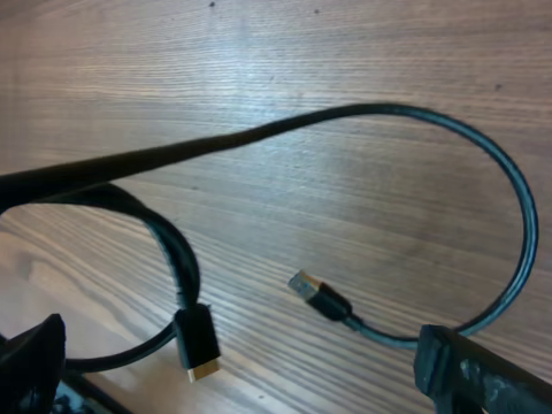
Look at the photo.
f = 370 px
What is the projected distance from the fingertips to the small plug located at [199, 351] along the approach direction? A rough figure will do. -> 4 cm
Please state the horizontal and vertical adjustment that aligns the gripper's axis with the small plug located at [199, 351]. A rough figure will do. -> left: 2 cm / down: 4 cm
